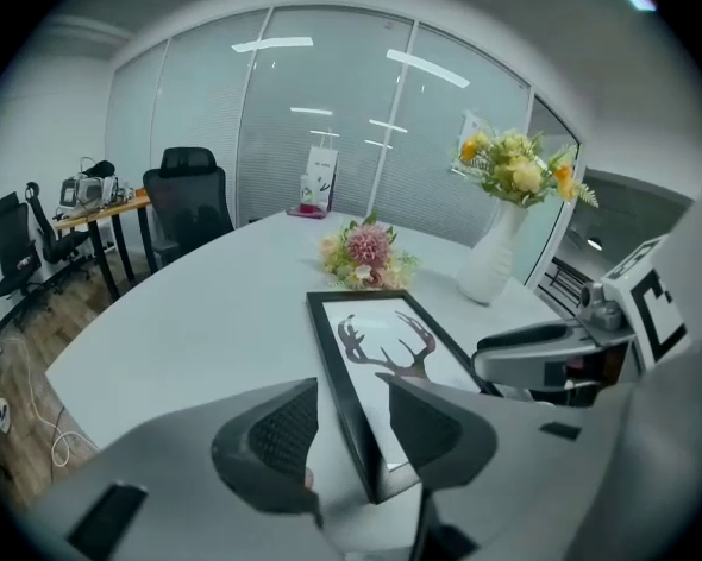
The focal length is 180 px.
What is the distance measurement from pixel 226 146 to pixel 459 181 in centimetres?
180.8

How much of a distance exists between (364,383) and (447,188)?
57.91 inches

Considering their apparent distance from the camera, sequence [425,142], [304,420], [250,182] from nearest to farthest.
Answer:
1. [304,420]
2. [425,142]
3. [250,182]

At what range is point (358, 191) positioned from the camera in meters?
1.233

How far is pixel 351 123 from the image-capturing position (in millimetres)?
999

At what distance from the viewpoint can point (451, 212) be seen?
124.0 cm

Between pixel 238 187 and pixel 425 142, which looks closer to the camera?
pixel 425 142

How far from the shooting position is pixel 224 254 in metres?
0.290

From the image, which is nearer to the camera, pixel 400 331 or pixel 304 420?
pixel 304 420

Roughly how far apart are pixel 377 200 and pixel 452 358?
1.281 m

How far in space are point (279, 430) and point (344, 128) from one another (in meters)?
1.462

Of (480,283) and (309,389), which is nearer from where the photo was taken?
(309,389)

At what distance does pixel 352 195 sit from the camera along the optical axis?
124.9 centimetres

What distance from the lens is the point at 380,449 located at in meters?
0.101

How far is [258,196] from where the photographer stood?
1.277 metres

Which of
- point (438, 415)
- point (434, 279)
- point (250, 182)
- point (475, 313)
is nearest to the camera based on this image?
point (438, 415)

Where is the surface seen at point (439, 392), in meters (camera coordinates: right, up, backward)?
(0.044, -0.056, -0.074)

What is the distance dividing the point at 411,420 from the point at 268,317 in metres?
0.169

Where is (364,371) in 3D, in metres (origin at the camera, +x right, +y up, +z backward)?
(0.011, -0.076, -0.139)

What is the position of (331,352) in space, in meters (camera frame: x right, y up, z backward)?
(-0.017, -0.063, -0.149)

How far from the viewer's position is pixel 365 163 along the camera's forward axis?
3.710 ft

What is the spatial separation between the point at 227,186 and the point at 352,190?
1.024 m

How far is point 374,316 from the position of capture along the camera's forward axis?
19.6 cm
